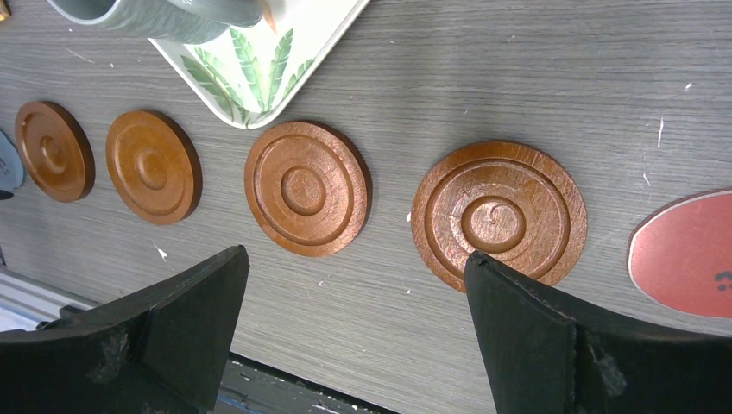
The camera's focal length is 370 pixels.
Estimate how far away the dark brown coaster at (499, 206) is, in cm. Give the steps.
Actual span: about 10.7 cm
Edge pixels: (412, 221), (585, 209)
Span in the image = sqrt((585 - 412)^2 + (221 - 209)^2) = 173 px
Depth = focal length * actual span / span in the image = 370 * 10.7 / 173 = 22.9 cm
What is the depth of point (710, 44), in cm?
18.6
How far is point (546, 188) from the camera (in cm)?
22.5
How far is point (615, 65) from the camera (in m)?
0.202
